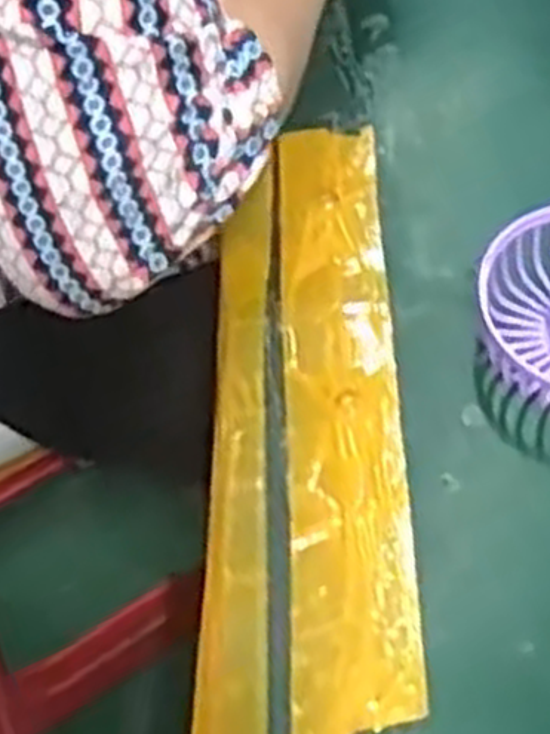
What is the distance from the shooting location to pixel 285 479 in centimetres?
43.8

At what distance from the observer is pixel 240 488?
438 mm

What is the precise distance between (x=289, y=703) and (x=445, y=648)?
55 millimetres

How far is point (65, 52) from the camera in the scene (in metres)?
0.344

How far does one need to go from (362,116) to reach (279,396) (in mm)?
159

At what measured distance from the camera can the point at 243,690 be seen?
0.399 metres

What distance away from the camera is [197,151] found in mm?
378

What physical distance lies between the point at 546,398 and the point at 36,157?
0.216m

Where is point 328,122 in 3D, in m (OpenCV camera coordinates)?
(0.025, -0.117, 0.532)

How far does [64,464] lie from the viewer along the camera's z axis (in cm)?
77.4

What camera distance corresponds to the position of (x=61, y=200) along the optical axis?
374mm

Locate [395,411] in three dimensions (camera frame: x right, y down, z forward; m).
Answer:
(0.047, 0.017, 0.447)

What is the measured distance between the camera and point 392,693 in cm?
39.7

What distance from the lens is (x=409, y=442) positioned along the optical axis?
44.4cm

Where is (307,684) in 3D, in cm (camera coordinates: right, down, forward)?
(1.2, 10.4, 39.9)
